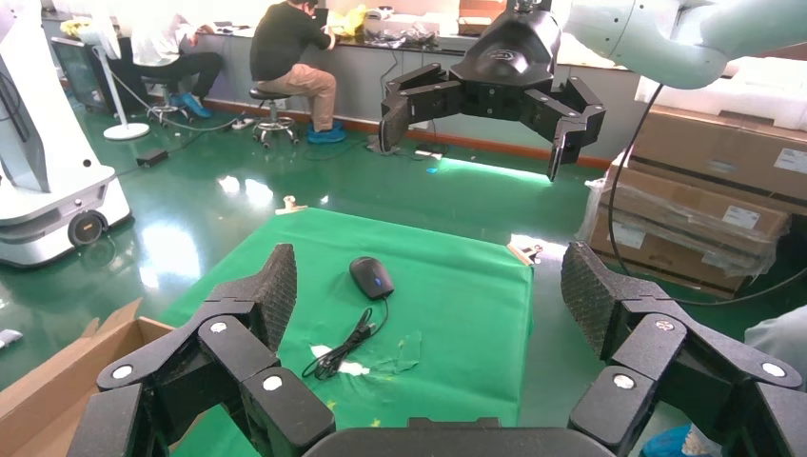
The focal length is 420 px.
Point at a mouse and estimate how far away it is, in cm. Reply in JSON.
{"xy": [371, 276], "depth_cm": 74.7}
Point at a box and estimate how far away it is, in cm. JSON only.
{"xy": [735, 156], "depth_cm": 162.8}
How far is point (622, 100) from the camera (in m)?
2.683
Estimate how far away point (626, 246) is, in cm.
198.3
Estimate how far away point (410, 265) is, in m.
0.814
